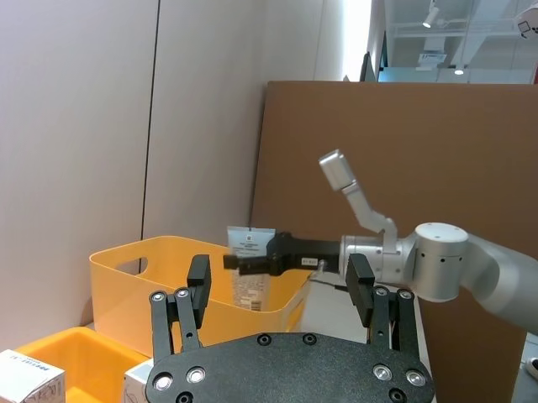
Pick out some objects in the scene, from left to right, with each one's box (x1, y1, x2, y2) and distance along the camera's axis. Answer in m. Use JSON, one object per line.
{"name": "yellow plastic bin", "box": [17, 327, 148, 403], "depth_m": 0.359}
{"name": "yellow plastic bin", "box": [90, 236, 309, 356], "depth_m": 0.439}
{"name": "white box", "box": [122, 359, 153, 403], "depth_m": 0.257}
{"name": "brown cardboard panel", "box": [252, 81, 538, 403], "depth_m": 0.760}

